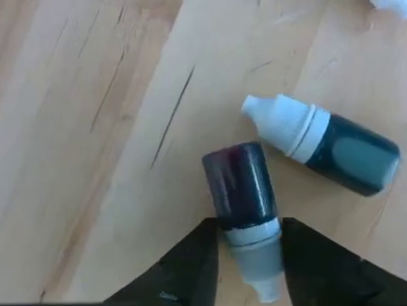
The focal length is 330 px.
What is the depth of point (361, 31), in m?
0.107
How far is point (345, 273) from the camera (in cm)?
7.1
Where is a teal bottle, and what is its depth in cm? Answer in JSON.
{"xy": [340, 150], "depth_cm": 9.0}
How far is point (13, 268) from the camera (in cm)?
10.4
